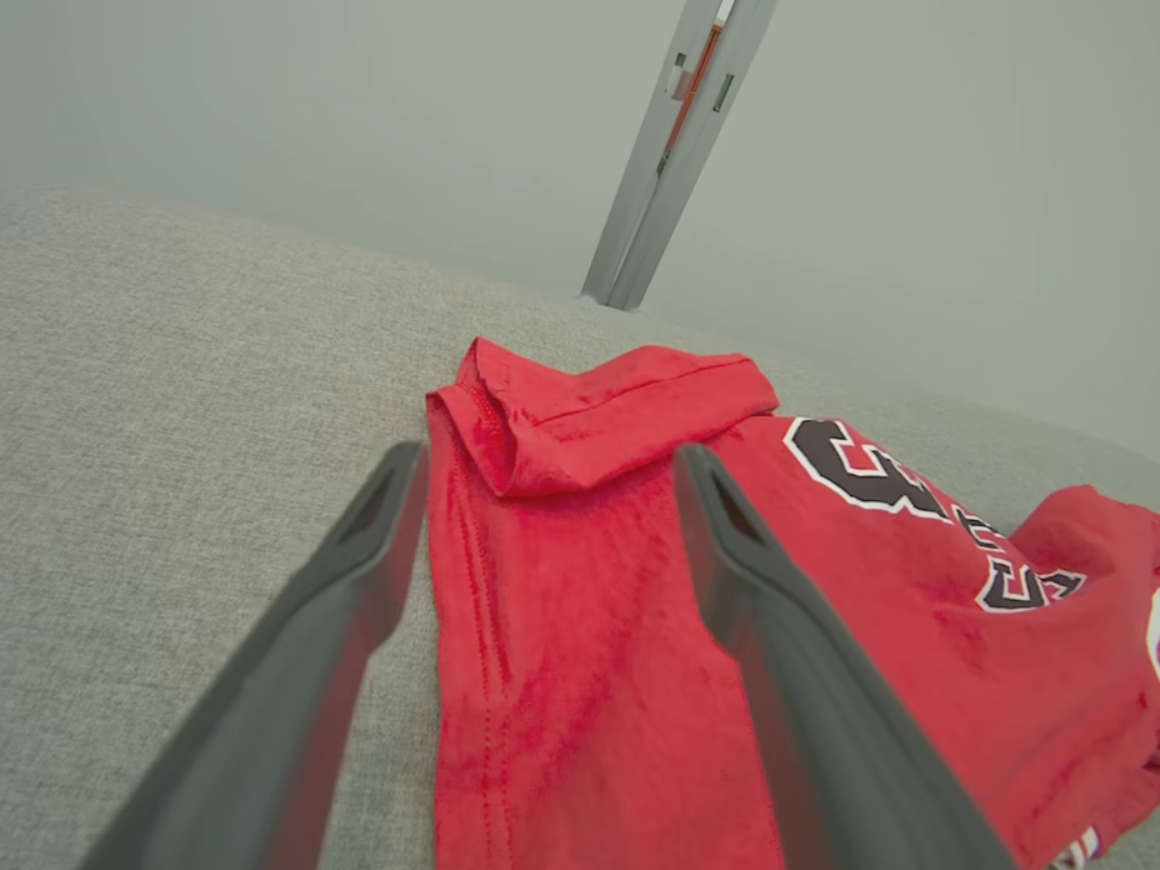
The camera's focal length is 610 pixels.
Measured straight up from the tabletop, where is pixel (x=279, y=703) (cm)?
9.9cm.

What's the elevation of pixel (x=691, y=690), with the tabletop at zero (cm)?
2.7cm.

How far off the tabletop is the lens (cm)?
16.5cm.

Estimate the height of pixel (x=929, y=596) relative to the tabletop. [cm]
1.7cm.

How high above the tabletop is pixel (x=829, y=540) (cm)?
3.9cm.

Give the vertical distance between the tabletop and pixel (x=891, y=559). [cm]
2.8cm.

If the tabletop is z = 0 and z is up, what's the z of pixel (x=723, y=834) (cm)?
1.7cm.

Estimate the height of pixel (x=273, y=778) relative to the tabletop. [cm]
9.8cm.

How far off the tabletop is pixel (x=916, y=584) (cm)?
2.0cm.

